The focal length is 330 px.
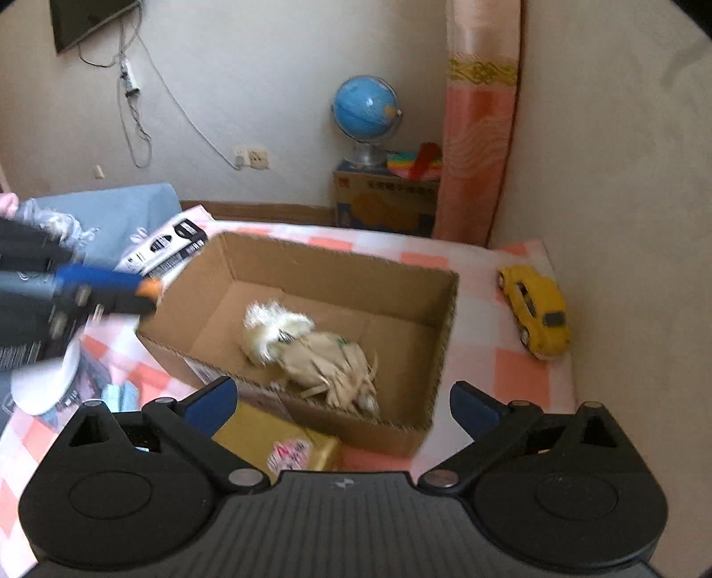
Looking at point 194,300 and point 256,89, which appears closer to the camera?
point 194,300

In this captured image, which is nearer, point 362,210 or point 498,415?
point 498,415

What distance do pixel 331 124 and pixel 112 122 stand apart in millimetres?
1170

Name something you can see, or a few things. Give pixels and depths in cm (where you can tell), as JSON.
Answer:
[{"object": "open cardboard box", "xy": [418, 276], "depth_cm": 26.2}, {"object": "white tassel", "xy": [269, 326], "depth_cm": 27.5}, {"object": "gold tissue pack", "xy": [276, 438], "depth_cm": 17.7}, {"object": "yellow toy car", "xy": [536, 311], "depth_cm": 26.4}, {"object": "white-lidded jar", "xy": [49, 383]}]

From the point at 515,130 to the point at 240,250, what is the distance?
0.61 meters

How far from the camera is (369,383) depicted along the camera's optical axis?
0.21 m

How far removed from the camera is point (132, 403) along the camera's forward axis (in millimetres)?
236

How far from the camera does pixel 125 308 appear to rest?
14.7 cm

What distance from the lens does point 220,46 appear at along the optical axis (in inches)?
35.08

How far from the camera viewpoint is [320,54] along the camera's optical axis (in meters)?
0.88

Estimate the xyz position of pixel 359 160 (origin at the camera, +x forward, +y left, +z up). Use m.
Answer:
(0.990, -0.047, 0.463)

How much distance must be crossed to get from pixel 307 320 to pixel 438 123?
0.97 metres

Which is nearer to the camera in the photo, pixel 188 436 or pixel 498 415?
pixel 188 436

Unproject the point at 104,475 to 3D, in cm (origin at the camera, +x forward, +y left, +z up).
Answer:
(4.4, 4.5, -3.2)

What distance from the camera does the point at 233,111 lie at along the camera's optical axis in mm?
1095

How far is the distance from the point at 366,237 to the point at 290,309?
0.14m

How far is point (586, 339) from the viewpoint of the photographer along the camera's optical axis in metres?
0.24

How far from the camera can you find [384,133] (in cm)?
89.9
